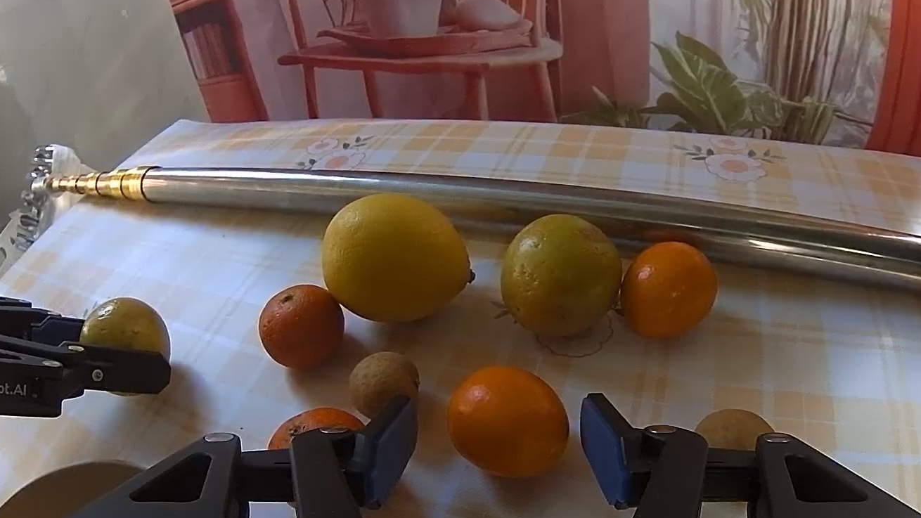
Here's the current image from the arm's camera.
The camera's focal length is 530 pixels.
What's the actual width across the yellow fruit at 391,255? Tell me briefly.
A gripper closing on the yellow fruit at 391,255 needs an opening of about 5.6 cm.
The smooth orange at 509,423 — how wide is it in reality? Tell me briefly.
The smooth orange at 509,423 is approximately 3.8 cm in width.
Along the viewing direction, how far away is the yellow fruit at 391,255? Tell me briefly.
Looking through the camera, the yellow fruit at 391,255 is about 20.4 cm away.
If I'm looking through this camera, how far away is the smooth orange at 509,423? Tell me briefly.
Measured from the camera, the smooth orange at 509,423 is 15.4 cm away.
